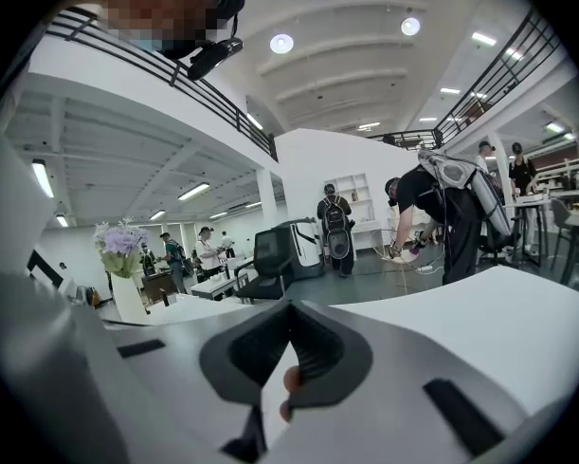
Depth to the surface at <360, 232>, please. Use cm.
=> 338.0 cm.
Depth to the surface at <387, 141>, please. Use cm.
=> 442.1 cm.
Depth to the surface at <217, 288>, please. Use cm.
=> 149.1 cm.
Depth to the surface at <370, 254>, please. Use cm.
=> 309.7 cm.
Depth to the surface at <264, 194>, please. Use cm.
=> 314.4 cm.
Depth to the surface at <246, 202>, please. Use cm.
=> 614.5 cm.
